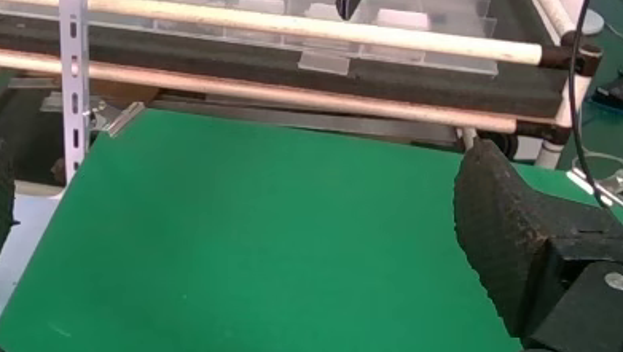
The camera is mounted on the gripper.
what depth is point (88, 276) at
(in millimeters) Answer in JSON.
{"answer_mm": 598}
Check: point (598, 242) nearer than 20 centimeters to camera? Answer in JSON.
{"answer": true}
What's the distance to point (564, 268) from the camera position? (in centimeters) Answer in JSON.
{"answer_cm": 12.6}
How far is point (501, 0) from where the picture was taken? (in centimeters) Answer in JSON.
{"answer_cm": 115.3}
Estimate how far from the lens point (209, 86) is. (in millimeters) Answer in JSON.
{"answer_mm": 927}
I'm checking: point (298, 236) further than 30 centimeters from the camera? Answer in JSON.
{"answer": true}
